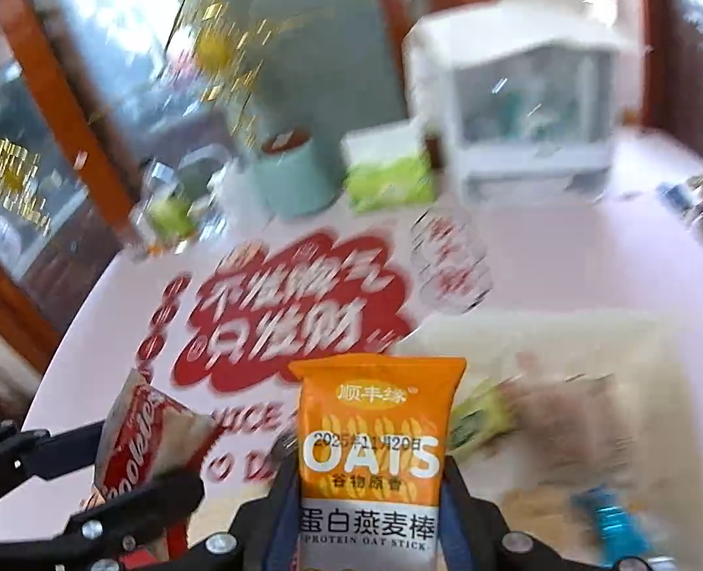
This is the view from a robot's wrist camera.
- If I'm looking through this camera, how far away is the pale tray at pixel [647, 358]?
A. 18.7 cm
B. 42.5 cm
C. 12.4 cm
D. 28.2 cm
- D.
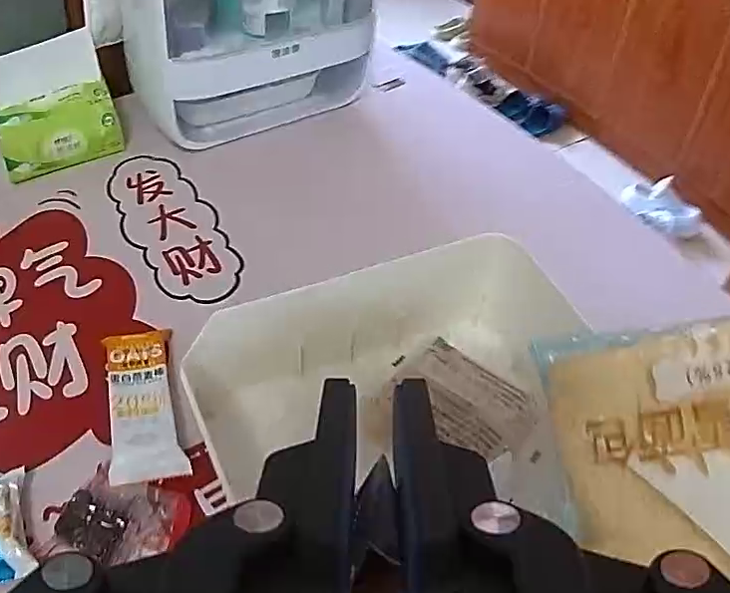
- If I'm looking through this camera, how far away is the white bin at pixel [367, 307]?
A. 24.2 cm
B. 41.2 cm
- B.
